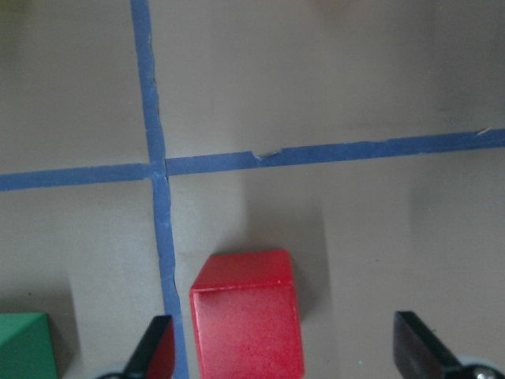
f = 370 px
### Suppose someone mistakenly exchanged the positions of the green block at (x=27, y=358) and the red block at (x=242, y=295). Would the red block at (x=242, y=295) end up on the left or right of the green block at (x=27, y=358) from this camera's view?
left

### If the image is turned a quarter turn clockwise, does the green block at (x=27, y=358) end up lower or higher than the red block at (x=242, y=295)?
higher

